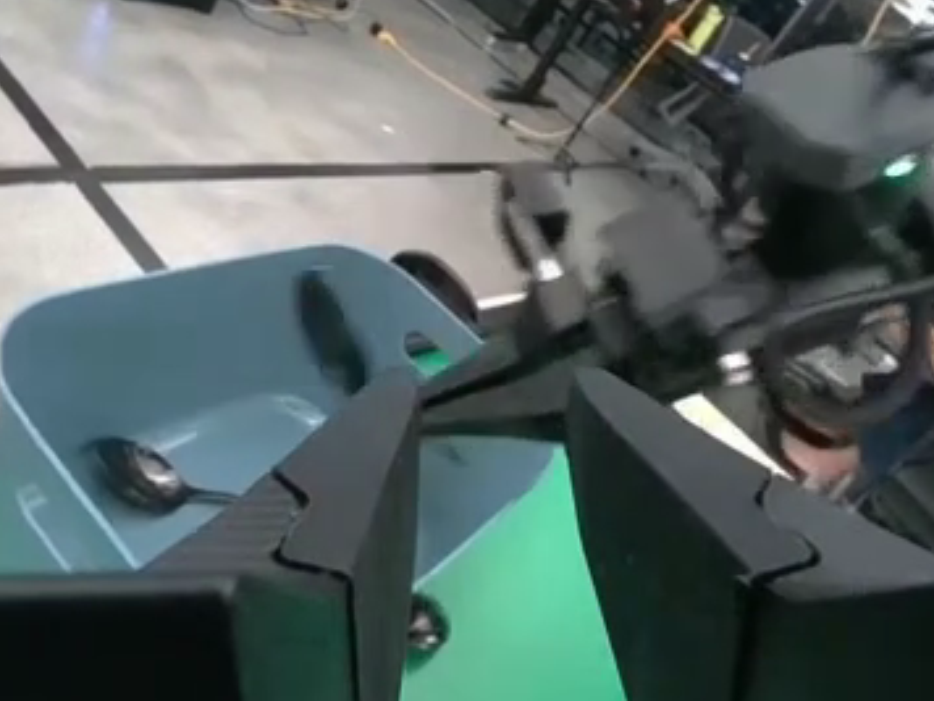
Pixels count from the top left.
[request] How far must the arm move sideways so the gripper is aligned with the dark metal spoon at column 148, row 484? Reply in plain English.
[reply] 147 millimeters to the left, approximately.
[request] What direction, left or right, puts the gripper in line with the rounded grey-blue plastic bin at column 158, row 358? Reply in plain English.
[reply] I'm going with left.
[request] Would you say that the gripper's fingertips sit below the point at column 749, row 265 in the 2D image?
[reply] Yes.
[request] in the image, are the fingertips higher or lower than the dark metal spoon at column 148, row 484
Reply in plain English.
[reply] The fingertips are higher in the image.
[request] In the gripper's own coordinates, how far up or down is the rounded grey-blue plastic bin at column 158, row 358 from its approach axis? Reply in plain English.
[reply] Move 143 millimeters down.
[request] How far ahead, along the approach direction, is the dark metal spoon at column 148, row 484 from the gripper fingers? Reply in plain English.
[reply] 267 millimeters more.
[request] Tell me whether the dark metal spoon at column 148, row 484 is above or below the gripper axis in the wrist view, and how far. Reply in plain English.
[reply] Approximately 199 millimeters down.
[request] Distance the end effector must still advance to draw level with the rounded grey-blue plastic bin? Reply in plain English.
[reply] About 297 millimeters.
